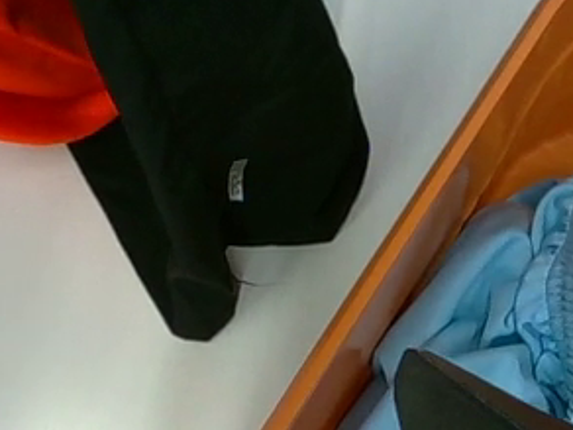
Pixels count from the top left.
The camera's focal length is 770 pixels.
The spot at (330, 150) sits 0.40m from the camera.
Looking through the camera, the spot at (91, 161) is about 0.48m away.
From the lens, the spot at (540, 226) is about 0.36m away.
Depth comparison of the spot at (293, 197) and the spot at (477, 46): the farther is the spot at (477, 46).
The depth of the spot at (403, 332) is 0.35m.
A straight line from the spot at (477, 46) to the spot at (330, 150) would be 0.16m long.
